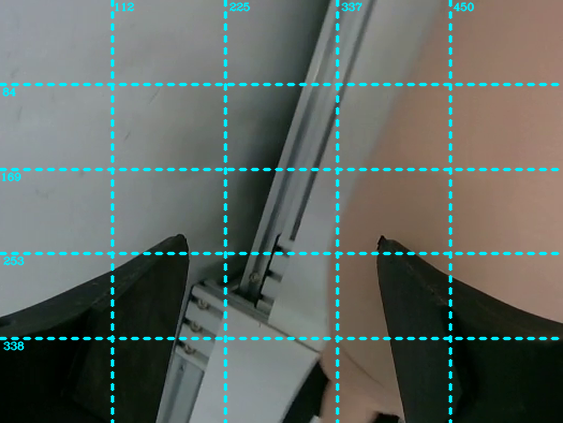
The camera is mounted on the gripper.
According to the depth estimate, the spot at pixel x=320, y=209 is 39.9 cm from the camera.
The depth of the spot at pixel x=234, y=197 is 48.9 cm.
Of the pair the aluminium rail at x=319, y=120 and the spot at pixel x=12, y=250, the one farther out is the aluminium rail at x=319, y=120.
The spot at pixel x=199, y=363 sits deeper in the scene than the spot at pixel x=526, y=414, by 42.9 cm.
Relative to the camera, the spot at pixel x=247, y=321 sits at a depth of 44.4 cm.
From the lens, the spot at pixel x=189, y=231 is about 44.7 cm away.
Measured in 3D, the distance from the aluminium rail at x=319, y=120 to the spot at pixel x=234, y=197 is 15.2 cm.
